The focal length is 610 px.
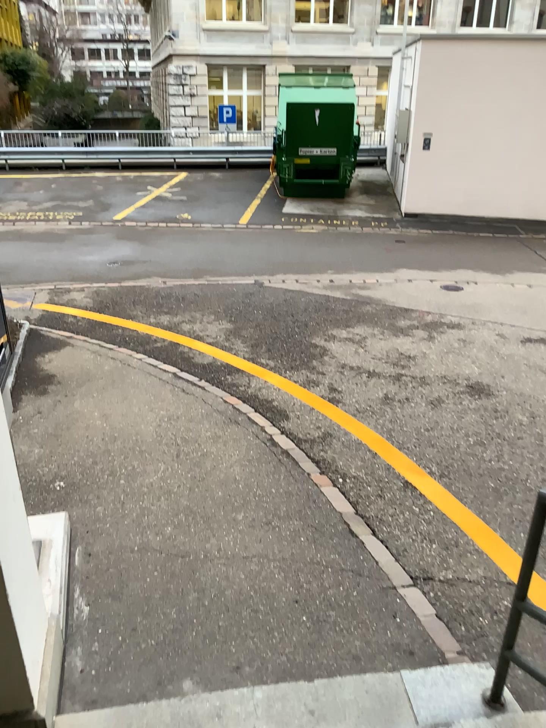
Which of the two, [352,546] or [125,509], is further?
[125,509]

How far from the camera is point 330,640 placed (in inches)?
104

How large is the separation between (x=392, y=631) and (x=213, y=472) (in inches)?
61.4

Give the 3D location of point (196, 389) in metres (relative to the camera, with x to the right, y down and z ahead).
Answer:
(-0.62, 0.27, 4.92)

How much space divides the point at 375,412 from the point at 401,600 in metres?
1.95

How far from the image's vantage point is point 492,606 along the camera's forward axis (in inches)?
112

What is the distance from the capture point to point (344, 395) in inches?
193

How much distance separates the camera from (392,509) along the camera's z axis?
3555mm

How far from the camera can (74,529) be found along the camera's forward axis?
10.6 ft

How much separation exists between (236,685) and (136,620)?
22.5 inches

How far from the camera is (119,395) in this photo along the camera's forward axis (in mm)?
4789

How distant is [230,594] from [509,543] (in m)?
1.55

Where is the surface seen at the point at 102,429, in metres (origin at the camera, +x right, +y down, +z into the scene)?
(-1.20, 0.52, 4.29)

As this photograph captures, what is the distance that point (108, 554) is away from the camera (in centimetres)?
311

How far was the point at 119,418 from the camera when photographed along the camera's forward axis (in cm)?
445

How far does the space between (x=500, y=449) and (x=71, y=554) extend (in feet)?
9.36

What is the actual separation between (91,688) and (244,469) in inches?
66.8

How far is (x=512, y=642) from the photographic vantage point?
2.13 meters

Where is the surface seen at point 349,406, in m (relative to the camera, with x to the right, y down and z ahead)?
(0.61, 0.40, 4.74)
